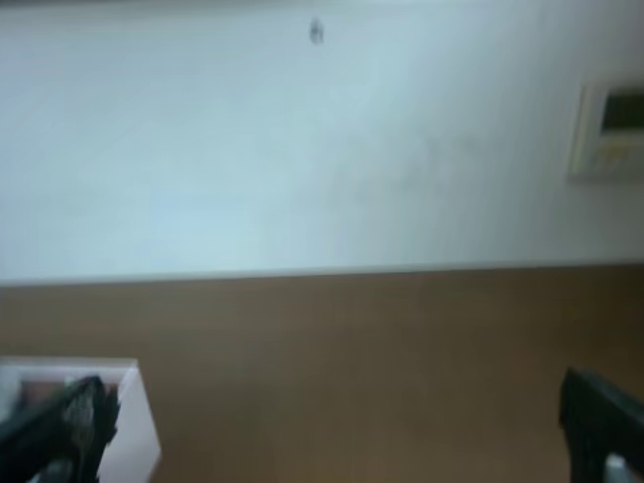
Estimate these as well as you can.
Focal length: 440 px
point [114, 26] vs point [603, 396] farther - point [114, 26]
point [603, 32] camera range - 53.7 cm
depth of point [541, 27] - 53.6 cm
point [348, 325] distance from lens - 53.4 cm
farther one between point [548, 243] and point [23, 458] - point [548, 243]
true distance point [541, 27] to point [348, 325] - 43.9 cm
